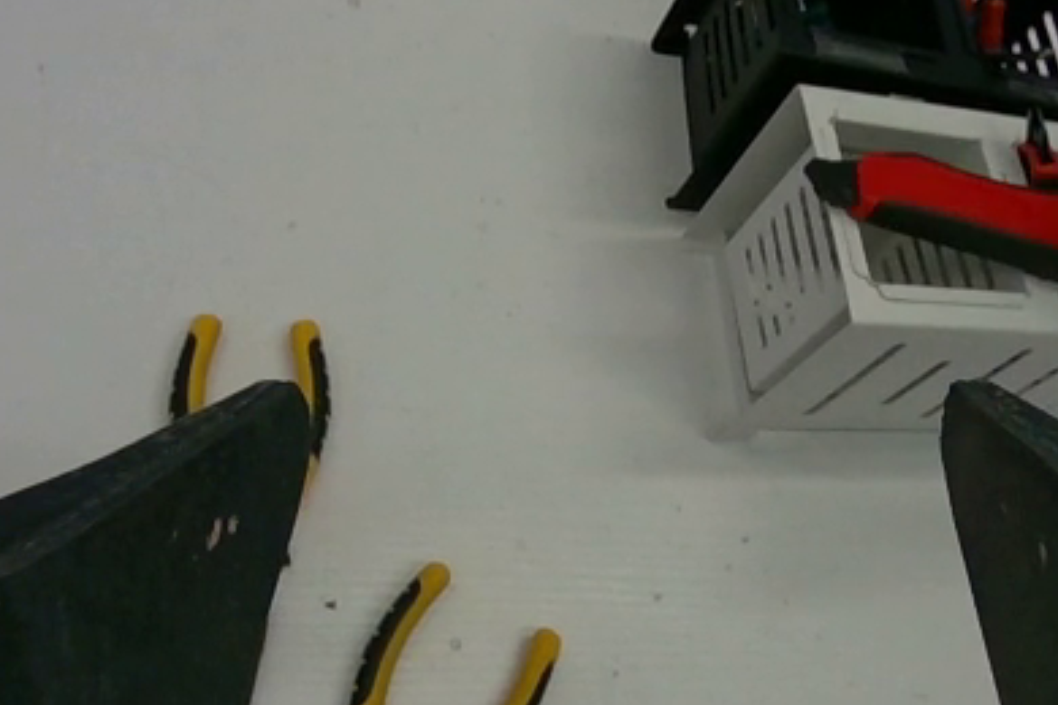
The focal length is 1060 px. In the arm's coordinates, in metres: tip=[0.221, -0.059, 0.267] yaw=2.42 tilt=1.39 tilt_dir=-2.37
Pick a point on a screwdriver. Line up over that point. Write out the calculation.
Screwdriver: pixel (991, 20)
Spot straight below the gripper: (377, 674)
Gap right in the image ≈ 0.247 m
Gap up in the image ≈ 0.301 m
Image right, in the arm's axes = (cos(yaw), sin(yaw)) = (cos(2.42), sin(2.42)) = (-0.751, 0.661)
Image up, in the arm's axes = (-sin(yaw), cos(yaw)) = (-0.661, -0.751)
Move = gap right × image right + gap up × image up = 0.247 × (-0.751, 0.661) + 0.301 × (-0.661, -0.751) = (-0.384, -0.063) m
New position = tip + move = (0.221, -0.059) + (-0.384, -0.063) = (-0.163, -0.122) m
Length of the move = √((-0.384)² + (-0.063)²) = 0.389 m
Lined up already (within 0.02 m)? 0.389 ≥ 0.02, so no
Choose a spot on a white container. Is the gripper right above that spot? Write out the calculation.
White container: pixel (853, 324)
Spot straight below the gripper: (377, 674)
Gap right in the image ≈ 0.141 m
Gap up in the image ≈ 0.112 m
Image right, in the arm's axes = (cos(yaw), sin(yaw)) = (cos(2.42), sin(2.42)) = (-0.751, 0.661)
Image up, in the arm's axes = (-sin(yaw), cos(yaw)) = (-0.661, -0.751)
Move = gap right × image right + gap up × image up = 0.141 × (-0.751, 0.661) + 0.112 × (-0.661, -0.751) = (-0.180, 0.009) m
New position = tip + move = (0.221, -0.059) + (-0.180, 0.009) = (0.041, -0.050) m
Length of the move = √((-0.180)² + 0.009²) = 0.180 m
Lined up (within 0.02 m)? 0.180 ≥ 0.02, so no
